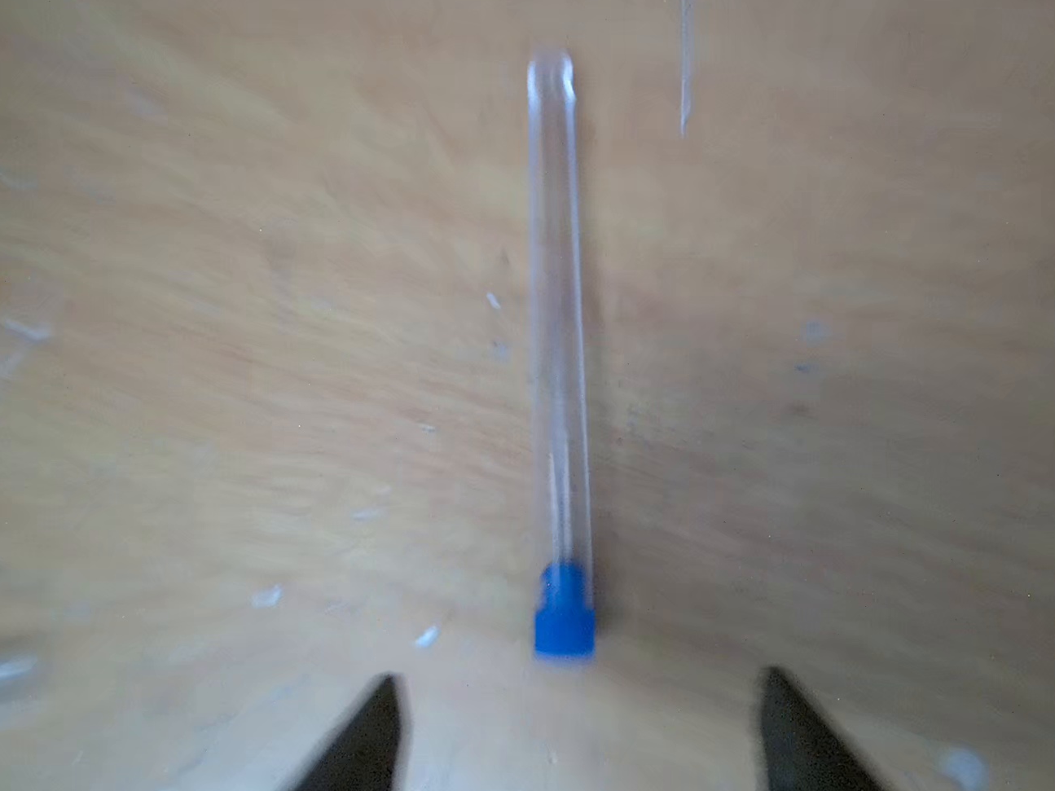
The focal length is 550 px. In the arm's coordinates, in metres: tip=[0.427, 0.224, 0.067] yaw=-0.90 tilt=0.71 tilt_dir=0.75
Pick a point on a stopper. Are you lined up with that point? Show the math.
Stopper: pixel (564, 612)
Going straight down, the gripper lands at: (583, 651)
Offset right in the image: about -0.005 m
Offset up in the image: about 0.009 m
Image right, in the arm's axes = (cos(yaw), sin(yaw)) = (cos(-0.90), sin(-0.90)) = (0.622, -0.783)
Image up, in the arm's axes = (-sin(yaw), cos(yaw)) = (0.783, 0.622)
Move = offset right * image right + offset up * image up = -0.005 * (0.622, -0.783) + 0.009 * (0.783, 0.622) = (0.004, 0.010) m
Target = tip + move = (0.427, 0.224) + (0.004, 0.010) = (0.431, 0.234) m
Length of the move = sqrt(0.004^2 + 0.010^2) = 0.011 m
Lined up (within 0.02 m)? 0.011 < 0.02, so yes
